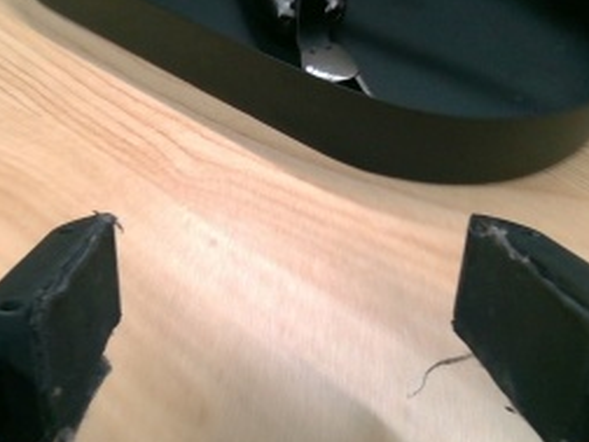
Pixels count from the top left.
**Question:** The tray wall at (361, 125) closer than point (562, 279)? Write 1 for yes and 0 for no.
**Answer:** 0

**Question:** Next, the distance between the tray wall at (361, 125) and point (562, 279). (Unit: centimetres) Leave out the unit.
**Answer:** 9.5

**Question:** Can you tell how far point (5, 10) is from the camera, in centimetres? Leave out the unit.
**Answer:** 22.3

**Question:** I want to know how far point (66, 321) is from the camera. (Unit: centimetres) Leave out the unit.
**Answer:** 7.0

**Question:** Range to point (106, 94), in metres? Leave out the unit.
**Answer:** 0.192

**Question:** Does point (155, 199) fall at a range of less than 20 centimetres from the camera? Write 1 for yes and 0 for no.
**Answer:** 1

